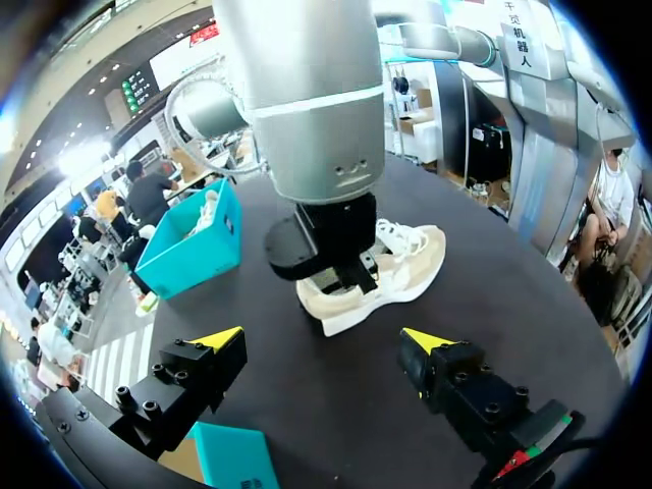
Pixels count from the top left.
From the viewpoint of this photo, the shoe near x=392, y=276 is 0.312 metres away.
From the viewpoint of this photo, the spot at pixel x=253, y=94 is 0.092 metres away.
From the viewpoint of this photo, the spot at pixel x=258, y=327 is 0.388 metres away.
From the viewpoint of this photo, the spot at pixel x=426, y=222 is 0.466 metres away.
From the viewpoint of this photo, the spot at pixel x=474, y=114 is 1.328 metres away.
